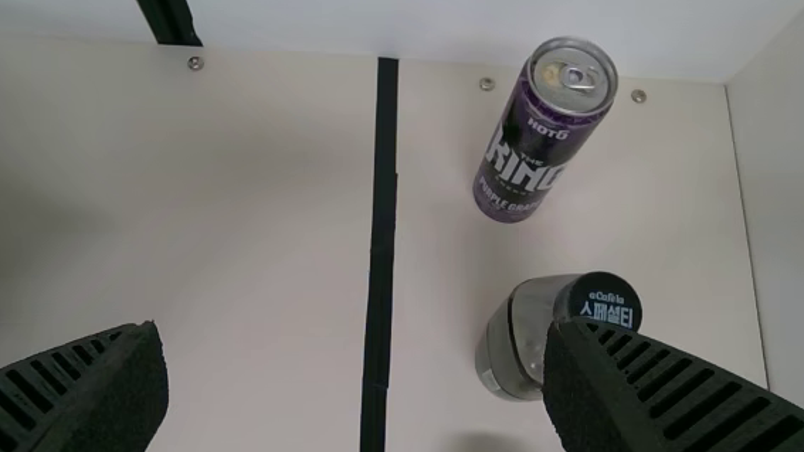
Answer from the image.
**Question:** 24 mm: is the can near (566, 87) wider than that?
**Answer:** yes

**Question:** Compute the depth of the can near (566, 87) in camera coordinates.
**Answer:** 32.2 cm

